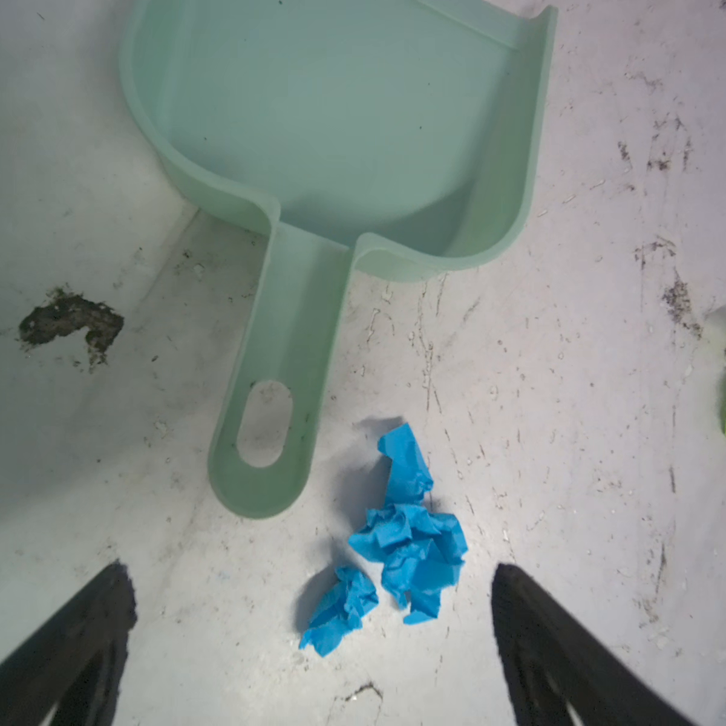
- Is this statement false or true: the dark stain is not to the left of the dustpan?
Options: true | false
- false
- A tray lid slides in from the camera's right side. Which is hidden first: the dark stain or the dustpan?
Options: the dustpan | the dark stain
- the dustpan
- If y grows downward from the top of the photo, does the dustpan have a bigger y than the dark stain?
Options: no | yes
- no
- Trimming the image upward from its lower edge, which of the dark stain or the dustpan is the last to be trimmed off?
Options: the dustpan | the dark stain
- the dustpan
